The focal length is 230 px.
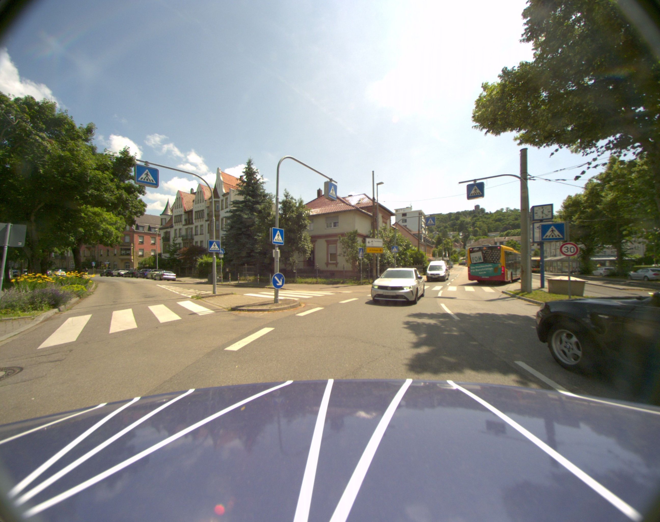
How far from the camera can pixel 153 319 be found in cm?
745

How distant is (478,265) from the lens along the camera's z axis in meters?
18.6

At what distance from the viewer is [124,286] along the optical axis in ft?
67.0

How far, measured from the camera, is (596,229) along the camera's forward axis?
34.5m

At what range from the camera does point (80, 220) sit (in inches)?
635

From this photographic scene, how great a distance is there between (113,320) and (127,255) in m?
71.0

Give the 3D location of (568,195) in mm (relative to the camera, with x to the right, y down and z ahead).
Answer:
(39440, -11279, 38502)

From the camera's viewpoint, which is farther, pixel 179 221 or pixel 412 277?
pixel 179 221

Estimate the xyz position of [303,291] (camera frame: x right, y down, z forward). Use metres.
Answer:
(-1.95, 1.96, 15.99)

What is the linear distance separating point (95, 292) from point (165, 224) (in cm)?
4730

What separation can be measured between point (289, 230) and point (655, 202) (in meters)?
19.3

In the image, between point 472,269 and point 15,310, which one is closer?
point 15,310

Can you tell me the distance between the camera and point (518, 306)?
30.2ft

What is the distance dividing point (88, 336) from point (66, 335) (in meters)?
0.73

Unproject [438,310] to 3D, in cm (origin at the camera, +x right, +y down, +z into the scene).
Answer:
(389, 169, 843)

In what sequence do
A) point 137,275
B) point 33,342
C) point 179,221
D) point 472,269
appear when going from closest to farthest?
point 33,342
point 472,269
point 137,275
point 179,221

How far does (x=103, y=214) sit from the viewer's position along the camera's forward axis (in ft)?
62.8

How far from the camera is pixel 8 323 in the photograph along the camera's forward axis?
6944 mm

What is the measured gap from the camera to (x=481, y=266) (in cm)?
1855

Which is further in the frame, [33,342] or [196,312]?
[196,312]

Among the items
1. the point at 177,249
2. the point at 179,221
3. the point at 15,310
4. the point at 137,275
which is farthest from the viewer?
the point at 179,221

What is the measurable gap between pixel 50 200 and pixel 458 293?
78.8 feet

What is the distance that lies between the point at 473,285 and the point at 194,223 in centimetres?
5085
